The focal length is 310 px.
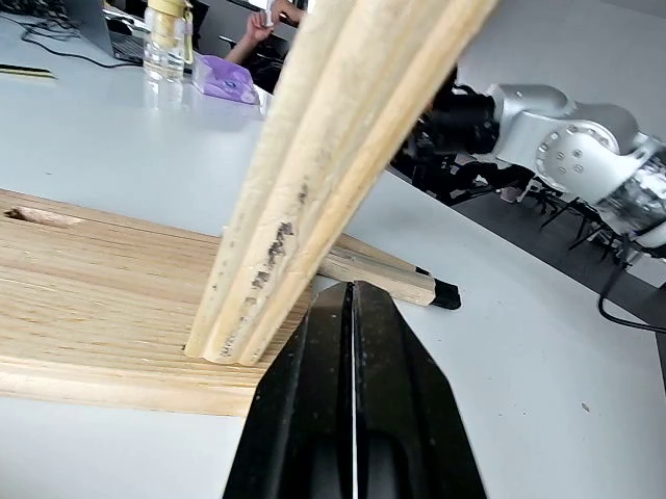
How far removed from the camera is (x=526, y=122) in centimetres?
26.7

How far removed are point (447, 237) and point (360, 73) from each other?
0.425m

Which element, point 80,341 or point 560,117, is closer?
point 80,341

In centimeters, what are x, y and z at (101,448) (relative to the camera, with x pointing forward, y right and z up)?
(13.8, -10.7, -7.8)

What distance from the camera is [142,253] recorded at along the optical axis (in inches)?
8.38

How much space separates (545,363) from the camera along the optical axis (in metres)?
0.299

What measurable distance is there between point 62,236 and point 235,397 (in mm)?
157

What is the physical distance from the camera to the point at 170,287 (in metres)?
0.197

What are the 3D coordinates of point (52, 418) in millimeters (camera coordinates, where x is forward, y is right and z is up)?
(141, -131, -67)

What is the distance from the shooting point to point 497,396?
0.798ft

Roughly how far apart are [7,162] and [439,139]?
39.1 centimetres

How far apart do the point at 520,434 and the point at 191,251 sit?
0.876 feet

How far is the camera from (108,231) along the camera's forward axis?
0.219 m

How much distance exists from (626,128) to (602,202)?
0.059m

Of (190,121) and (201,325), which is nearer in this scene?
(201,325)

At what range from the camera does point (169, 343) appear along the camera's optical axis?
0.167 metres

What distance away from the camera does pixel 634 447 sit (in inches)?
9.66

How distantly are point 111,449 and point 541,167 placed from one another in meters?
0.350

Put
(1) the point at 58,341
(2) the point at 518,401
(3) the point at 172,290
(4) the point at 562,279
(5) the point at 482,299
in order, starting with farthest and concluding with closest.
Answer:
(4) the point at 562,279
(5) the point at 482,299
(2) the point at 518,401
(3) the point at 172,290
(1) the point at 58,341

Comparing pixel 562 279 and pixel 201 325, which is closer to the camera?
pixel 201 325

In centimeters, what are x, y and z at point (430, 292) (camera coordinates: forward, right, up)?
(29.9, 8.1, -2.1)

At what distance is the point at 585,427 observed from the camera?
247 mm

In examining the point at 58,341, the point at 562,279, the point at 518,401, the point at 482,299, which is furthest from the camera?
the point at 562,279
